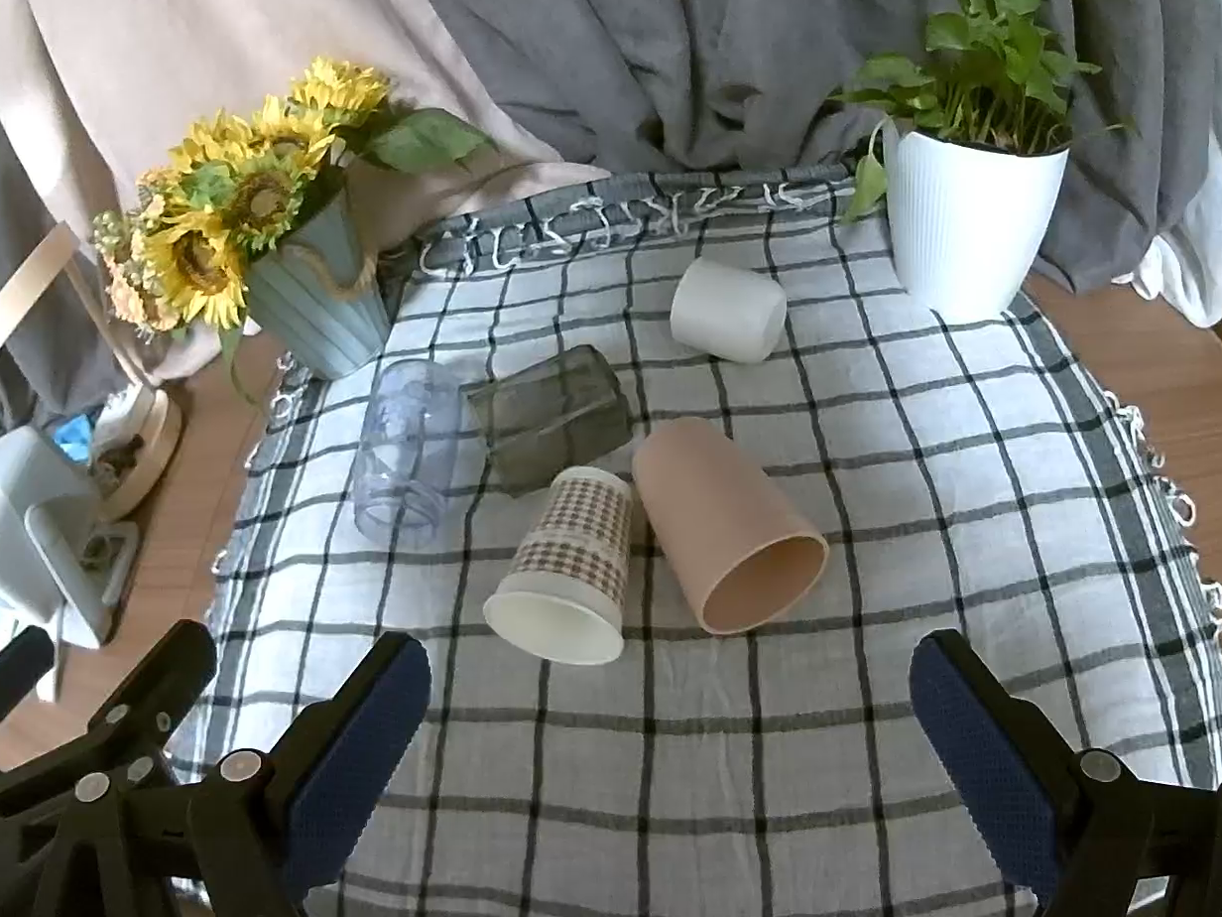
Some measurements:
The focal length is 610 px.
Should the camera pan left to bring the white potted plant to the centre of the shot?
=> no
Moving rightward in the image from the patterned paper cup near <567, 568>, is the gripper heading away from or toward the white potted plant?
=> toward
